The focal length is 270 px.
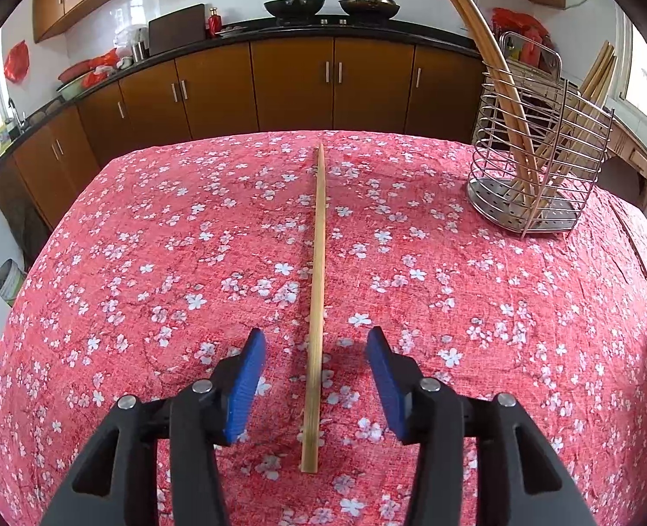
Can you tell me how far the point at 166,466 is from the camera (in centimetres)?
8.0

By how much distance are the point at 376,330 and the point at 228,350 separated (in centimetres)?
7.2

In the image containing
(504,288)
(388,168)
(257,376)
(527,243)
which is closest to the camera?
(257,376)

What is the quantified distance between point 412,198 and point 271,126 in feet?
4.061

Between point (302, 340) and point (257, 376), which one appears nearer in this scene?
point (257, 376)

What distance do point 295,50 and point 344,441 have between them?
131.0 cm

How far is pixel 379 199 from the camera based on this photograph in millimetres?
201

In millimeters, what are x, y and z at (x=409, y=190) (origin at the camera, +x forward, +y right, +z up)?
(211, 72, 61)

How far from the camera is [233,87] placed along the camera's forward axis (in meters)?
1.022

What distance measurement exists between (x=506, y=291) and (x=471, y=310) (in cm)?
3.7

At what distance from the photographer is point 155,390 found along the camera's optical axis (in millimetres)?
104

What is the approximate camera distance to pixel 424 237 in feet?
0.577

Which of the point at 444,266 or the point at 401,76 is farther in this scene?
the point at 401,76

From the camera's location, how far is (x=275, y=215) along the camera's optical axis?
188 millimetres

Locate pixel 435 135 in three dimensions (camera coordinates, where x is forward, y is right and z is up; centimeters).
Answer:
(125.0, 61.1, 70.0)

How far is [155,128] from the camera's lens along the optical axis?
1111 mm

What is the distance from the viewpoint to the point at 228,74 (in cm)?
96.0

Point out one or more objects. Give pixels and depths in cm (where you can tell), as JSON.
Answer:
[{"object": "long wooden chopstick", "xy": [317, 306], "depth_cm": 13.8}, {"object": "red floral tablecloth", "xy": [167, 245], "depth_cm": 16.7}, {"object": "wire utensil holder", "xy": [539, 159]}]
